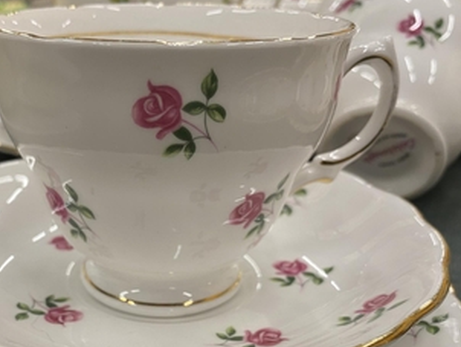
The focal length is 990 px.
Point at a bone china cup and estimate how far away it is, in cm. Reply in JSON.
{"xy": [174, 133], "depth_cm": 23.9}
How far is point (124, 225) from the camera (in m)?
0.259
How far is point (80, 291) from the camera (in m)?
0.288
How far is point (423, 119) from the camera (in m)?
0.349
